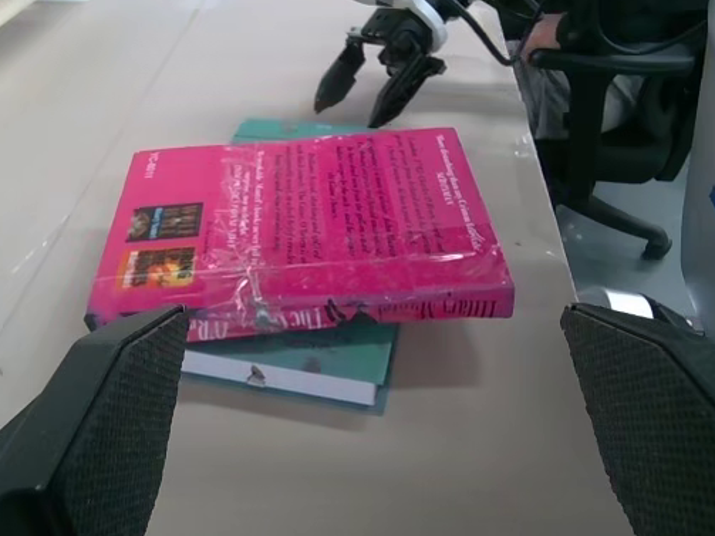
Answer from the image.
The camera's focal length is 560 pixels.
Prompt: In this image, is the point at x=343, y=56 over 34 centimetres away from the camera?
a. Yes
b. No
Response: a

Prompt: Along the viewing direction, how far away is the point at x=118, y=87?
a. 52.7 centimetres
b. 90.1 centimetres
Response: a

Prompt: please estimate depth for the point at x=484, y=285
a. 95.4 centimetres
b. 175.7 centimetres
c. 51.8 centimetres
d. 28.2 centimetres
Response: d

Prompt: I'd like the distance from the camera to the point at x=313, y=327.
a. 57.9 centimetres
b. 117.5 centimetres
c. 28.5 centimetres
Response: c

